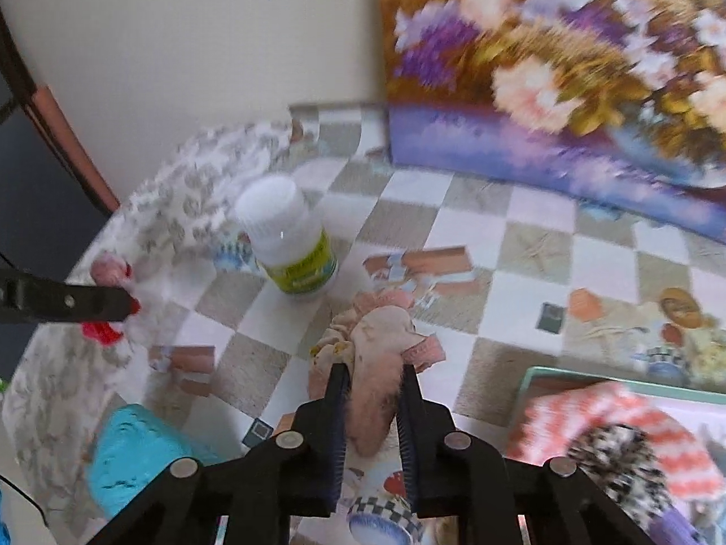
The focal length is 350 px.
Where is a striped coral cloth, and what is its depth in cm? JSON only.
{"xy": [558, 418], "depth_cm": 15.6}
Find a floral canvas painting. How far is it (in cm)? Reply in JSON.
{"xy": [604, 43], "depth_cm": 19.5}
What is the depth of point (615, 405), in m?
0.146
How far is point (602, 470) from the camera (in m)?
0.132
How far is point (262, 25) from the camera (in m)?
0.402
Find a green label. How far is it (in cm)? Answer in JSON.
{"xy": [310, 273], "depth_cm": 27.1}
